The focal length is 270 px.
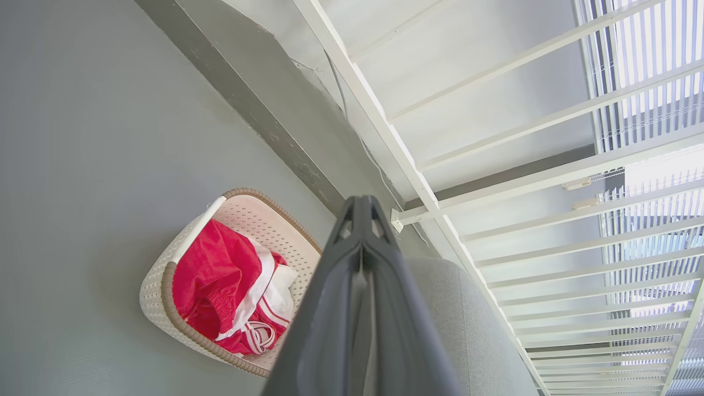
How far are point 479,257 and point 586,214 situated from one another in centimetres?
43.4

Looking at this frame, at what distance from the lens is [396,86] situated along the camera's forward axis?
0.92 metres

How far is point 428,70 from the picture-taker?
874 mm

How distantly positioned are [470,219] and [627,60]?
2.386 feet

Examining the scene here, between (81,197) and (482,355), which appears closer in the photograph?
(81,197)

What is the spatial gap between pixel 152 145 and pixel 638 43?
3.951 feet

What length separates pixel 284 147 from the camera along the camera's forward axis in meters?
0.69

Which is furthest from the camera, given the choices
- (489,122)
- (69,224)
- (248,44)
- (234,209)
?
(489,122)

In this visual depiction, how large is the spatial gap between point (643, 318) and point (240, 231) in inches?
67.99

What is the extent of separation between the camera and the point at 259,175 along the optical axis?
63.1 centimetres

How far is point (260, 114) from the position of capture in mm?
631

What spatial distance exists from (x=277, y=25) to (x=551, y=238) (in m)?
1.25

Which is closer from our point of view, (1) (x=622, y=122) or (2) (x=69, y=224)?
(2) (x=69, y=224)

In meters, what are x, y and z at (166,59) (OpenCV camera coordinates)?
(-0.368, -0.258, 0.521)

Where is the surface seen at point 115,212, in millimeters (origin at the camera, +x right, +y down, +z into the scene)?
(-345, 35, 379)

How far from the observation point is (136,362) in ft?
1.12

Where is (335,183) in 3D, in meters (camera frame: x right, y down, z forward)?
(-0.046, -0.016, 0.766)

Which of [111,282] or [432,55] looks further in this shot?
[432,55]

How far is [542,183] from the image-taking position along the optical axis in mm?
800

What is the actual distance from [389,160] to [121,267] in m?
0.88

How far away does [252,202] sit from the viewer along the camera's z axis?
44.6 cm

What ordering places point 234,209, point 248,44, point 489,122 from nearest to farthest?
point 234,209 → point 248,44 → point 489,122

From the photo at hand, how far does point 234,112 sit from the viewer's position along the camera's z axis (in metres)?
0.62
